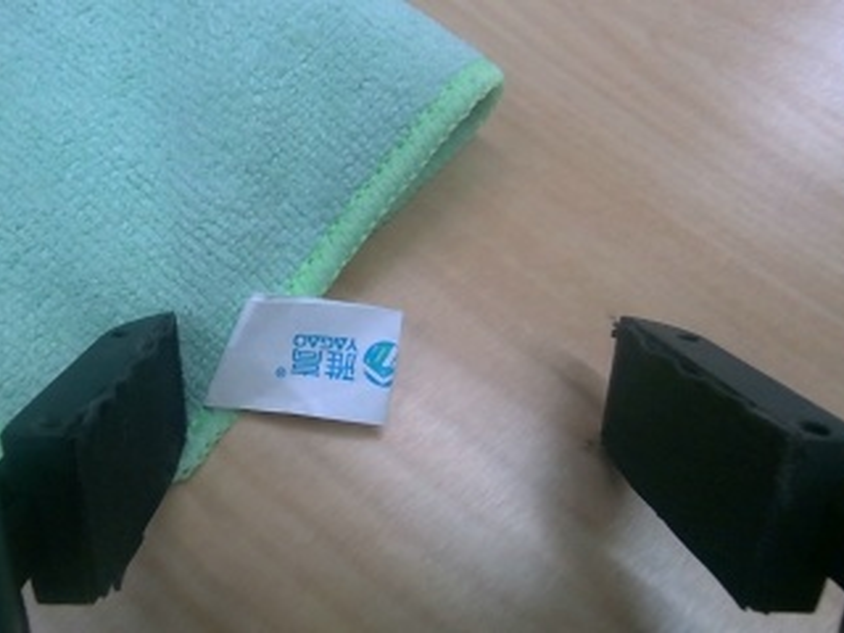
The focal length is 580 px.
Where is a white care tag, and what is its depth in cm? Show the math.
Location: (309, 360)
Edges: (225, 348), (393, 367)
Apparent size = √((393 − 225)² + (367 − 348)²) = 169 px
True size ≈ 3.0 cm
Distance = focal length × true size / apparent size = 580 × 3.0 / 169 = 10.3 cm
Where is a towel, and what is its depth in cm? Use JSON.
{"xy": [80, 164], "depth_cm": 10.0}
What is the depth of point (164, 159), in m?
0.098
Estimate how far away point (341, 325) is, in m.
0.105
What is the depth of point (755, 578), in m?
0.063
